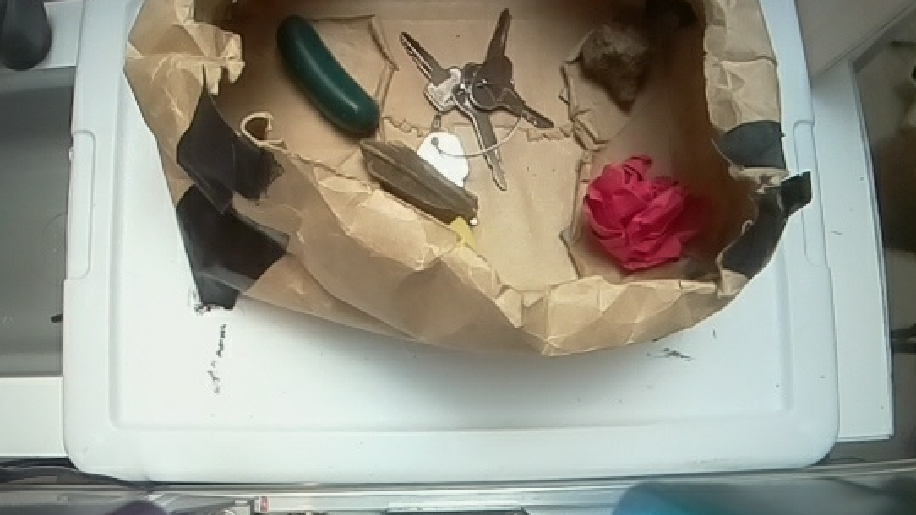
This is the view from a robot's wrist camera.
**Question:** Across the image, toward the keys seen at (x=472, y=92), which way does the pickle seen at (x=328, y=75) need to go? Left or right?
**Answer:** right

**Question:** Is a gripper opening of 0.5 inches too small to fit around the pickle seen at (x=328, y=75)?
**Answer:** yes

